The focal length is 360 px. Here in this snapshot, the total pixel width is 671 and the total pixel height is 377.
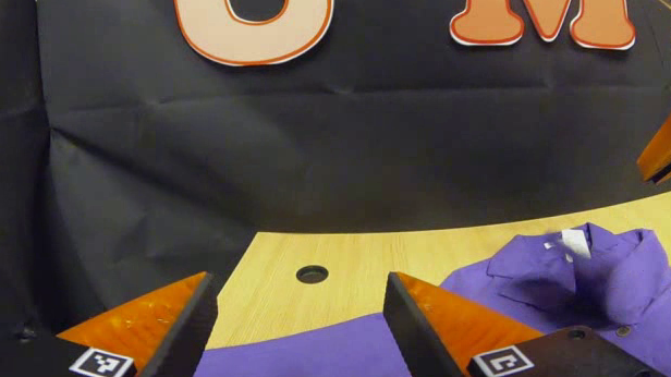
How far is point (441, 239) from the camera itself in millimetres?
694

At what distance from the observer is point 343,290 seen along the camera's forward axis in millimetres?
583

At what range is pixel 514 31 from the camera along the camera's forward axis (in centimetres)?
44.2

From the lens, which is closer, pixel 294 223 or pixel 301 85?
pixel 301 85

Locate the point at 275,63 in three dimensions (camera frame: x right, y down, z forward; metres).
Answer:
(-0.094, -0.224, 0.513)

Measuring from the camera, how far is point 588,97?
50.7 centimetres

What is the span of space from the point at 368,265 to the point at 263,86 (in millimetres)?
413

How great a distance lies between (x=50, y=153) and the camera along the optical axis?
21.99 inches

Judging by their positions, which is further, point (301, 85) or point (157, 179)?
point (157, 179)

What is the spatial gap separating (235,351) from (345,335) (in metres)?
0.158

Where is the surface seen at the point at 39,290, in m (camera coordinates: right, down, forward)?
(-0.617, 0.295, 0.524)

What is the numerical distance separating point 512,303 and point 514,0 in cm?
53.0

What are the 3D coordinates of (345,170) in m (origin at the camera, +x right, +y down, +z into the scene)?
(0.019, -0.037, 0.637)

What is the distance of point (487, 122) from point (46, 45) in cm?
87.8

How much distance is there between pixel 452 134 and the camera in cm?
57.3

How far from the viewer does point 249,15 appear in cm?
47.0

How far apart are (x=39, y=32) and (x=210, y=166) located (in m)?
0.506

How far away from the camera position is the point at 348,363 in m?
0.419

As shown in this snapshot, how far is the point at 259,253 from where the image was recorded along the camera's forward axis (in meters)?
0.705

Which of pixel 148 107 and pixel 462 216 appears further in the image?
pixel 462 216

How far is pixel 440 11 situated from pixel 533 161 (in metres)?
0.365
